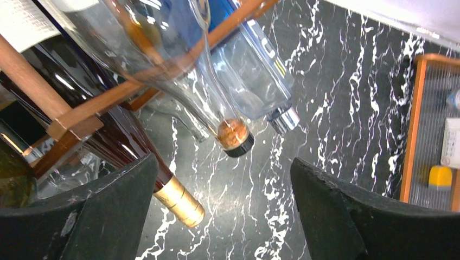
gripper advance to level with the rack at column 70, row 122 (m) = 0.01
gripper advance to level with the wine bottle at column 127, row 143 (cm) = 5
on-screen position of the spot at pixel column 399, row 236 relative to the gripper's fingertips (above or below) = below
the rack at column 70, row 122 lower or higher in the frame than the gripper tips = higher
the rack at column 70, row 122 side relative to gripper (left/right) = left
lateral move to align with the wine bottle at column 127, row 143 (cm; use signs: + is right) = -9
